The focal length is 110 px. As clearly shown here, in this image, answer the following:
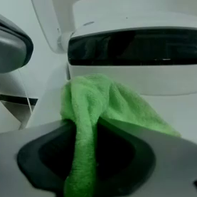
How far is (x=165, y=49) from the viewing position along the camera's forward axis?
4.13 inches

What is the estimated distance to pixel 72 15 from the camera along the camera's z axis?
0.143 m

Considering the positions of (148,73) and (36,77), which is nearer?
(148,73)

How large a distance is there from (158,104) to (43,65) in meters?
0.470

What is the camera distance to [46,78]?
50.0cm

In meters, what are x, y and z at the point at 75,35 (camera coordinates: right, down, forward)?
(-0.033, -0.090, 0.132)

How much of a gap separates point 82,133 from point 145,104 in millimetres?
76

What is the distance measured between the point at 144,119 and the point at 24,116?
0.794 metres

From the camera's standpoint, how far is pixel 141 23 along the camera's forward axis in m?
0.116

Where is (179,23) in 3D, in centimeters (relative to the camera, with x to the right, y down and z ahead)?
(11.6, -9.2, 10.5)

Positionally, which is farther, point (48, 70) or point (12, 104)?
point (12, 104)

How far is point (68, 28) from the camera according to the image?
15.9 cm

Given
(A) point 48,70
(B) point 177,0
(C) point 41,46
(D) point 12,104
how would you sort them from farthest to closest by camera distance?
1. (D) point 12,104
2. (A) point 48,70
3. (C) point 41,46
4. (B) point 177,0

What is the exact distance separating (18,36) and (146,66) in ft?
0.407

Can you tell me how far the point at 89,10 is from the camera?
138 millimetres

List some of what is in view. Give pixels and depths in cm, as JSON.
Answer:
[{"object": "cloth", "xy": [104, 97], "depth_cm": 11.3}]

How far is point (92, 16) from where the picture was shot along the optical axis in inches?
5.74

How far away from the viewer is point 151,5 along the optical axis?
0.405 feet
